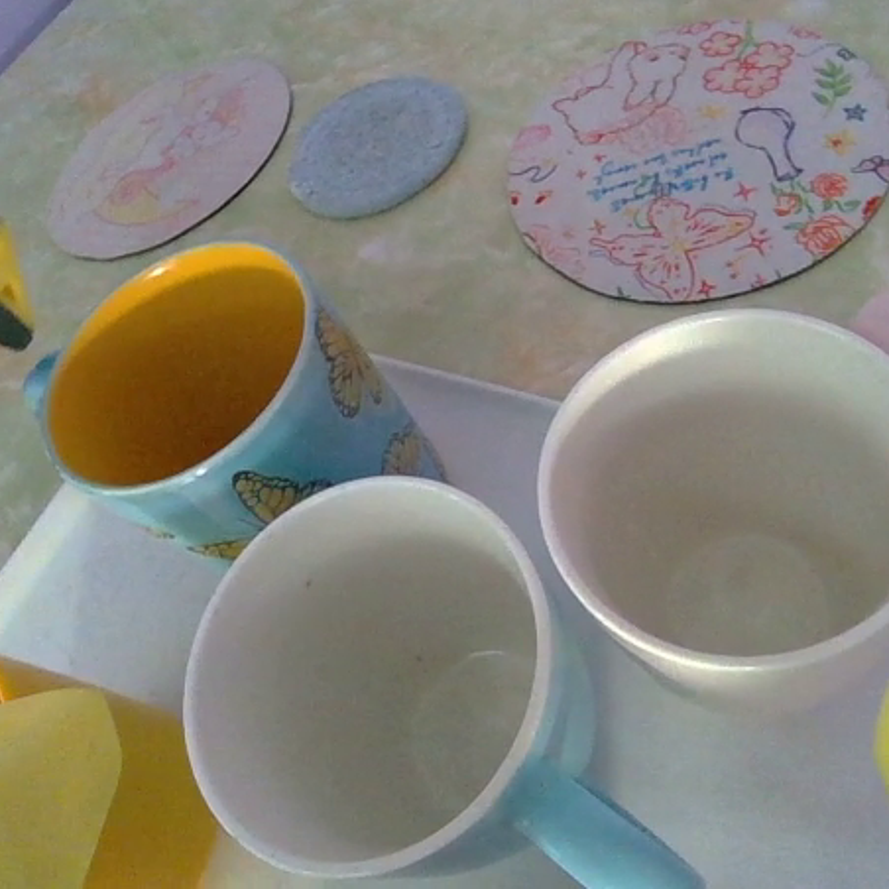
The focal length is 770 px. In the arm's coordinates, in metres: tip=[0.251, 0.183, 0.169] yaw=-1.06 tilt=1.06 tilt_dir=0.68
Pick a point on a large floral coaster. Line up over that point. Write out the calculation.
Large floral coaster: at (703, 152)
Going straight down, the gripper lands at: (599, 795)
Error right in the picture ≈ 0.059 m
Error up in the picture ≈ 0.273 m
Picture right, in the arm's axes = (cos(yaw), sin(yaw)) = (cos(-1.06), sin(-1.06)) = (0.489, -0.872)
Picture up, in the arm's axes = (-sin(yaw), cos(yaw)) = (0.872, 0.489)
Move = error right · picture right + error up · picture up = 0.059 · (0.489, -0.872) + 0.273 · (0.872, 0.489) = (0.267, 0.082) m
New position = tip + move = (0.251, 0.183) + (0.267, 0.082) = (0.518, 0.265) m
Distance to move = √(0.267² + 0.082²) = 0.279 m
Lined up to begin with (within 0.02 m)? 0.279 ≥ 0.02, so no
